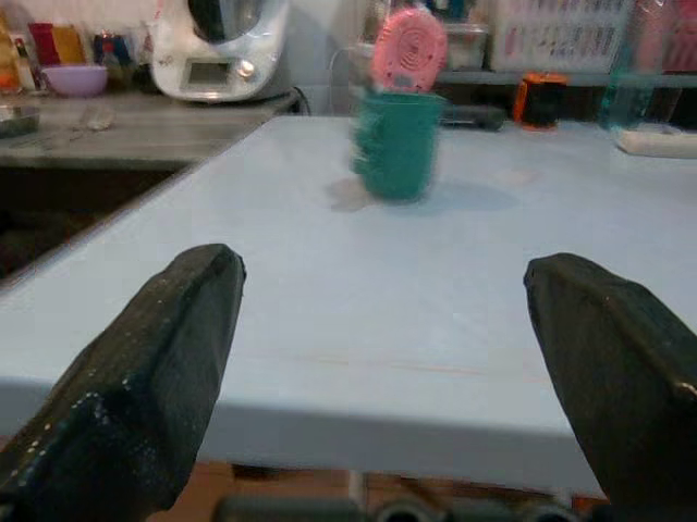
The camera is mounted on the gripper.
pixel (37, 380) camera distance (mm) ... 208
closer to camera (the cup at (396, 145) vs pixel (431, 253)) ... pixel (431, 253)
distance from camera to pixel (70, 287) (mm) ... 280
